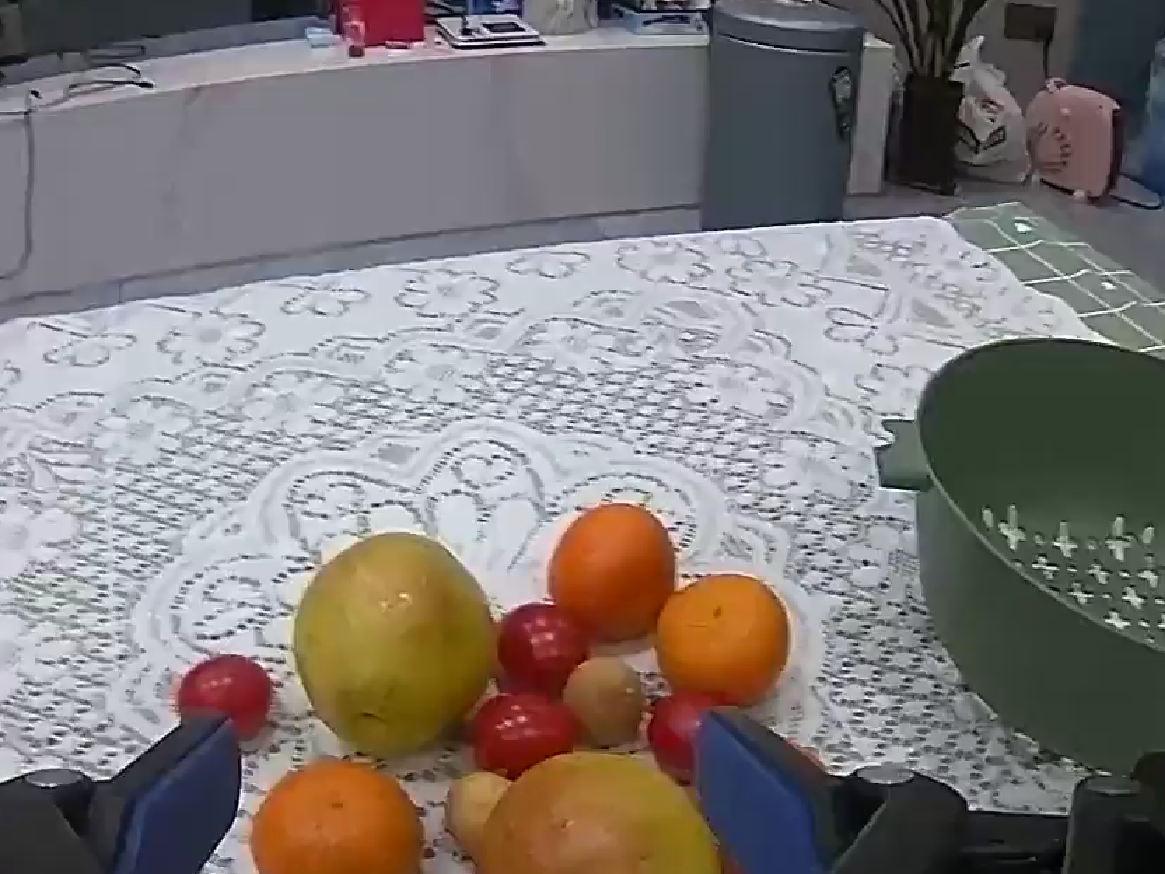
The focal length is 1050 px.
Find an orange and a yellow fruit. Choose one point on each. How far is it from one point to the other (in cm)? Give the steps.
Orange: pixel (332, 831), depth ≈ 26.3 cm
Yellow fruit: pixel (394, 629), depth ≈ 29.9 cm
Gap across the image ≈ 5.1 cm
Depth gap = 29.9 - 26.3 = 3.6 cm
Total distance = √(gap across the image² + depth gap²) = √(5.1² + 3.6²) = 6.2 cm
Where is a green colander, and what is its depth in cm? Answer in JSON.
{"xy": [1148, 565], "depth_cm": 38.4}
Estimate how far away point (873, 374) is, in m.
0.52
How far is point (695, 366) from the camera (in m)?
0.53
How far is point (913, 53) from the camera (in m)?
1.82
